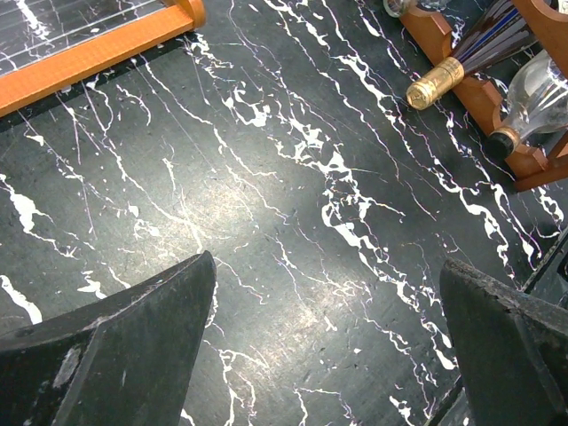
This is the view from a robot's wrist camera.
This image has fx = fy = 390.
Query: Does reaching the gold-capped dark bottle seen at 500,35 mean moving the hand left or right?
(A) right
(B) left
Result: A
Query: Guess how far the gold-capped dark bottle seen at 500,35 is from the lens.
(A) 711 mm
(B) 232 mm
(C) 407 mm
(D) 1243 mm
Result: C
